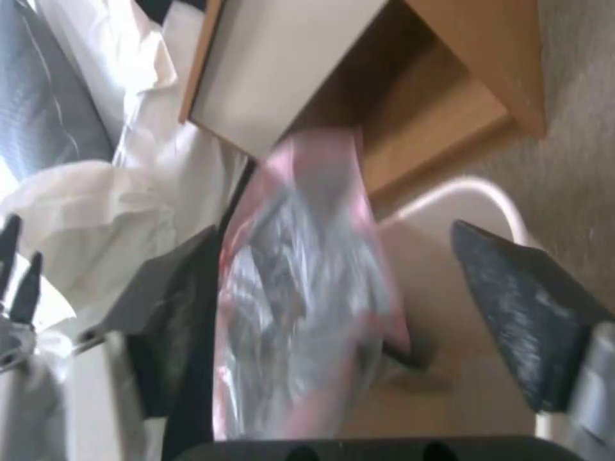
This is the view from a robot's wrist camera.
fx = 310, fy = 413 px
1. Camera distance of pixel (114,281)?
494 millimetres
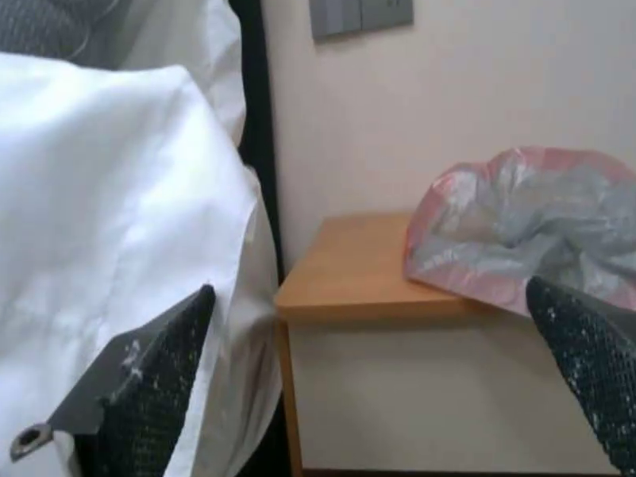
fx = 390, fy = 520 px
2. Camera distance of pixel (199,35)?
575 millimetres
